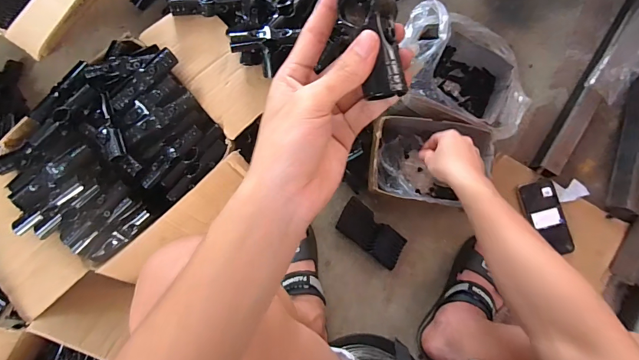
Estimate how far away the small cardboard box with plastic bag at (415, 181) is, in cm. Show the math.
Edge pixels: (370, 159), (493, 159)
Physical size ≈ 23.6 cm
Size in the image = 493 - 370 = 123 px
Focal length ≈ 360 px
Depth = focal length * physical size / size in the image = 360 * 23.6 / 123 = 69.1 cm
